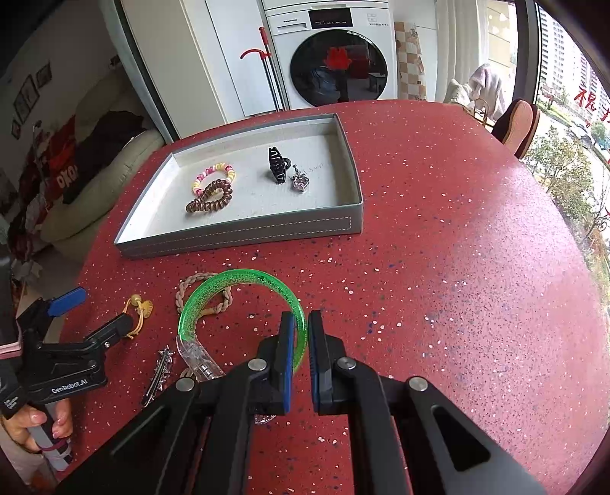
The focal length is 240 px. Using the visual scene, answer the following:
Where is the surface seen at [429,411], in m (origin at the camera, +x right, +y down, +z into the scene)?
(0.037, 0.043, 0.048)

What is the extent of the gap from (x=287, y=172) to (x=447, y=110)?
1.280ft

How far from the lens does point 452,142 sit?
0.273 meters

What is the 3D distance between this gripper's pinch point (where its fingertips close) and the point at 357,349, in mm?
54

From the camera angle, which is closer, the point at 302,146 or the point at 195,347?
the point at 195,347

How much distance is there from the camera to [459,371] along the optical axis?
125 mm

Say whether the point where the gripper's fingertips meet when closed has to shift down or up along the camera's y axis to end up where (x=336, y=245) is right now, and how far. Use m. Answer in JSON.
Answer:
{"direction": "up", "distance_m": 0.050}

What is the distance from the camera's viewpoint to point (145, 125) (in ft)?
3.266

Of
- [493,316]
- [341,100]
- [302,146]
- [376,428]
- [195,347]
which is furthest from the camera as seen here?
[341,100]

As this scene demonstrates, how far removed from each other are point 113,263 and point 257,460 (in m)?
0.316

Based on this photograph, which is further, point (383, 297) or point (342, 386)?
point (383, 297)

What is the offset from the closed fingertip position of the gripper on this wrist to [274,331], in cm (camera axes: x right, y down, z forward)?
(-1.9, 1.8, 4.4)

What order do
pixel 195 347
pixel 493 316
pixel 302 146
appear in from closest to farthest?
pixel 195 347 < pixel 493 316 < pixel 302 146

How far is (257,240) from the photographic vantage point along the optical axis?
219mm

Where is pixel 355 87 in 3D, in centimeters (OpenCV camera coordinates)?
(29.2, -89.7, 94.4)

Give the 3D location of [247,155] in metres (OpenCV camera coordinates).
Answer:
(-0.077, -0.158, 0.325)

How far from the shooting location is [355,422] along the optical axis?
0.050 meters

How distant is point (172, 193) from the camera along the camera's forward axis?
1.034 ft

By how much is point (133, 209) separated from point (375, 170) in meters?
0.324

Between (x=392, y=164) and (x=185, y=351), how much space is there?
28.7cm

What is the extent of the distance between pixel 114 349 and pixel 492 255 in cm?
40.2

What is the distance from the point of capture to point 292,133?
32.2 cm

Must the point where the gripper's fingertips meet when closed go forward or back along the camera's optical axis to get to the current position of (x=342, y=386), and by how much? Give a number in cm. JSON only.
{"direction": "back", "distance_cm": 6.1}

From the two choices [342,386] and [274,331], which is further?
[274,331]

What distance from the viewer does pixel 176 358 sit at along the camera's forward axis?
0.563ft

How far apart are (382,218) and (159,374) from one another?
249 mm

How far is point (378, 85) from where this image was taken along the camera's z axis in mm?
922
